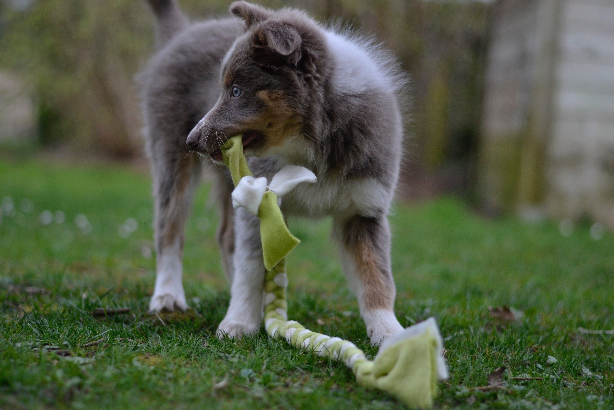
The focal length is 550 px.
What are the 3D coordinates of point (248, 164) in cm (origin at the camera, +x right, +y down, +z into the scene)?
(-34, -24, 324)

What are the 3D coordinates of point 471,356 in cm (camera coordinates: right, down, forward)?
(84, 77, 283)

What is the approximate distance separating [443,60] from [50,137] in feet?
36.2

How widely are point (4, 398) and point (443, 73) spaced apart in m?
10.2

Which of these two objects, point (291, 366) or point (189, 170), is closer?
point (291, 366)

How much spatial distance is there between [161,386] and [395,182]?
1.75m

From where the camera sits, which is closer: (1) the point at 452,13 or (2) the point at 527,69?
(2) the point at 527,69

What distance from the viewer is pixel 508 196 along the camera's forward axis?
28.1ft

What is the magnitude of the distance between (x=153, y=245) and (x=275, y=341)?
3221 millimetres

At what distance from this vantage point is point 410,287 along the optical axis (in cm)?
452

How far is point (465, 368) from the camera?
2.61 m

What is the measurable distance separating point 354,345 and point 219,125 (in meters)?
1.28

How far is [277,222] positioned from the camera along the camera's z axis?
2568mm

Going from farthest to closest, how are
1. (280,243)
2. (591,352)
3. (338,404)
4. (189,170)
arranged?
(189,170), (591,352), (280,243), (338,404)

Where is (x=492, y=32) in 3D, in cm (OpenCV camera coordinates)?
(313, -291, 935)

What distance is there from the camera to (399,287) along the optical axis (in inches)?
177

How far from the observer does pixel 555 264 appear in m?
5.51

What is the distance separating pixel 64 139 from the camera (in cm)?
1473

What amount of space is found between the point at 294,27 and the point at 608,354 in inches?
97.2

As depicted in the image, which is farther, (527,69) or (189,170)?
(527,69)

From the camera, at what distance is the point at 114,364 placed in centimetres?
233

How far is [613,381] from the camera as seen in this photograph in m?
2.67

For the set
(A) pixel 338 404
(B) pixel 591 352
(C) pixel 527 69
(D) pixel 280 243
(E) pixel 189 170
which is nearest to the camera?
(A) pixel 338 404
